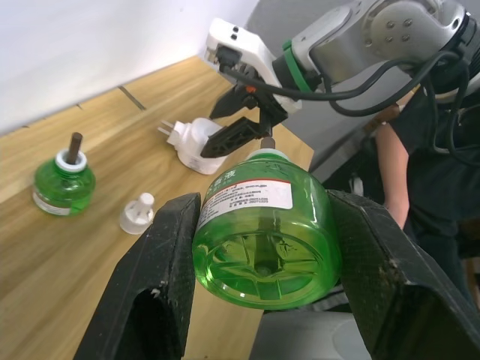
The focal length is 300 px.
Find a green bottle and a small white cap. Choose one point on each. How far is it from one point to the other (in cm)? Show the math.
Green bottle: pixel (267, 253), depth: about 8.0 cm
Small white cap: pixel (137, 215), depth: about 26.3 cm
Difference across the image: about 9.8 cm
Depth difference = 26.3 - 8.0 = 18.3 cm
Distance = sqrt(difference across the image^2 + depth difference^2) = sqrt(9.8^2 + 18.3^2) = 20.8 cm
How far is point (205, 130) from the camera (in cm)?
35.1
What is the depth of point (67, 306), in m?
0.210
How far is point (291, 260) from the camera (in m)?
0.081
